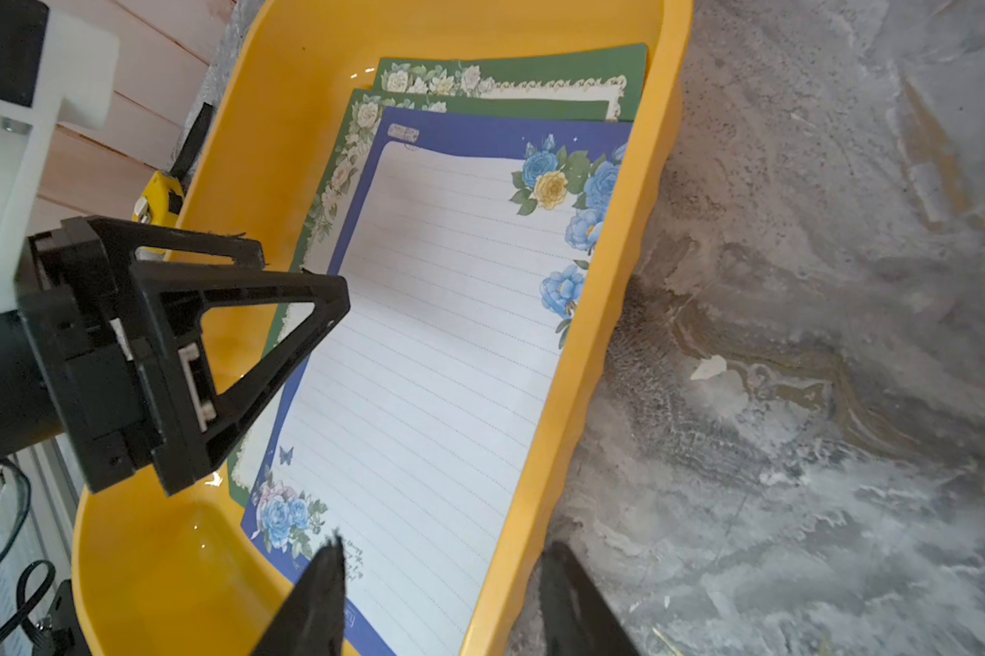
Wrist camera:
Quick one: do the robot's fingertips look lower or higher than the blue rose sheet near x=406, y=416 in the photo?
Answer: Lower
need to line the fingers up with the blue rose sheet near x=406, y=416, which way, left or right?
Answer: left
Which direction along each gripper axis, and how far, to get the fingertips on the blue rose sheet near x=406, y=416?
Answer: Left 2.1 cm; down 7.9 cm; forward 13.6 cm
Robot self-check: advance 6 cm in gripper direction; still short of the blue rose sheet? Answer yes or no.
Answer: Yes
